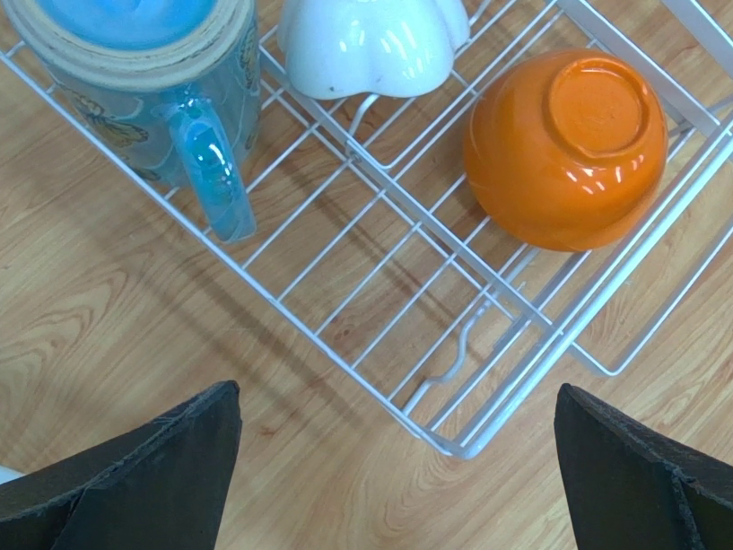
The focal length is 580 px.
Give the straight-line distance between the blue patterned mug and the tool tip. Measure in mm. No need to be exact. 145
how far is the handle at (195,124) off the gripper centerline, left or right? Measure in mm. No need to be exact. Count right as positive. -77
What's the along-axis gap between the gripper tips and the handle? Measure in mm. No need to be exact. 115
